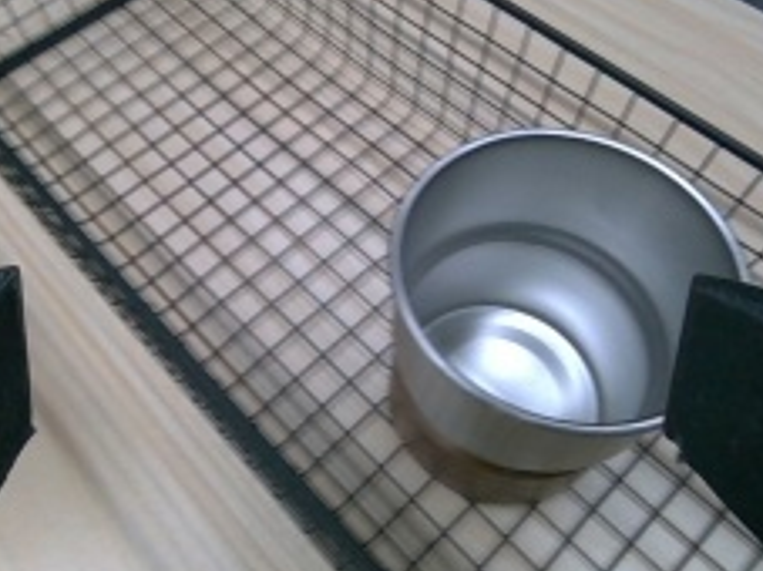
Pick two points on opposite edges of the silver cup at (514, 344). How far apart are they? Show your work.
Physical span ≈ 10.0 cm
Endpoints: (441, 476), (624, 147)
Span in pixels = sqrt((624 - 441)^2 + (476 - 147)^2) = 376 px
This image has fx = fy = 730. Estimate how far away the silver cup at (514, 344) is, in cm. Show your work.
Distance = focal length * physical span / span in pixels = 730 * 10.0 / 376 = 19.4 cm
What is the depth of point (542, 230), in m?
0.211
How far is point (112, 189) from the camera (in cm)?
29.1
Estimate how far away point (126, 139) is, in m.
0.304
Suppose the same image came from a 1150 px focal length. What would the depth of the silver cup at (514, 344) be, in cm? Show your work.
Distance = focal length * physical span / span in pixels = 1150 * 10.0 / 376 = 30.6 cm
